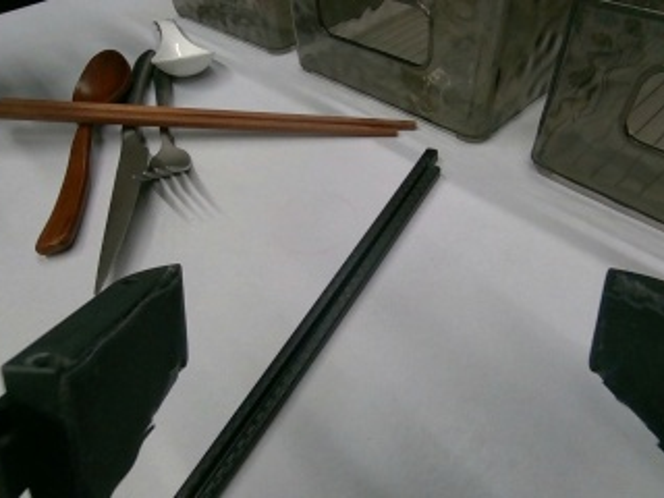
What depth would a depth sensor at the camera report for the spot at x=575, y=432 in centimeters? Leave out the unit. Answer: 13.4
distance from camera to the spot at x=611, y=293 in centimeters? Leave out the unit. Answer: 7.9
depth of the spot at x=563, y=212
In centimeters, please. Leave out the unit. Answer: 19.4
